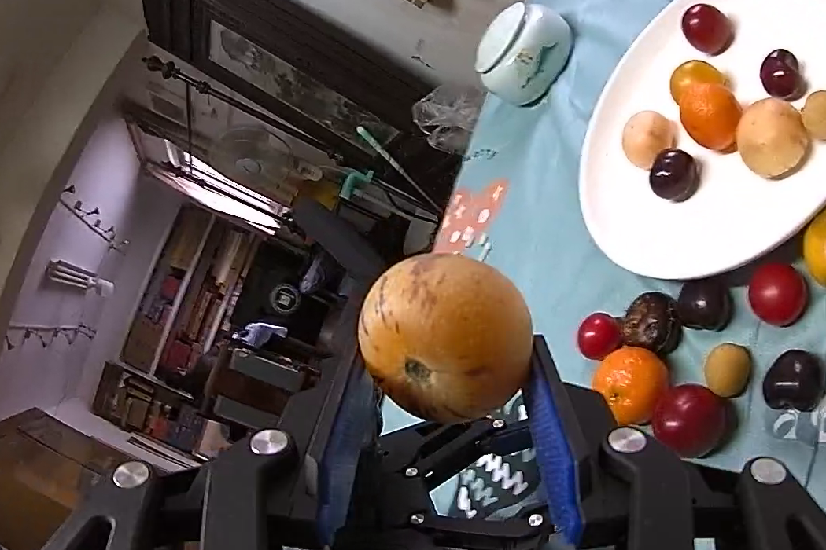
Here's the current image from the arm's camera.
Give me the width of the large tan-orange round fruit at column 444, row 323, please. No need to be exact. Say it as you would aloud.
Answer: thirty-nine millimetres
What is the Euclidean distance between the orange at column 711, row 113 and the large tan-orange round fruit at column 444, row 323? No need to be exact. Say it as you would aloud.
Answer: two hundred forty-two millimetres
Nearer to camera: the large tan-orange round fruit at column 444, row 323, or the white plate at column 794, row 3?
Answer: the large tan-orange round fruit
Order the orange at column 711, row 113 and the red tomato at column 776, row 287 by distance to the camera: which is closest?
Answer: the red tomato
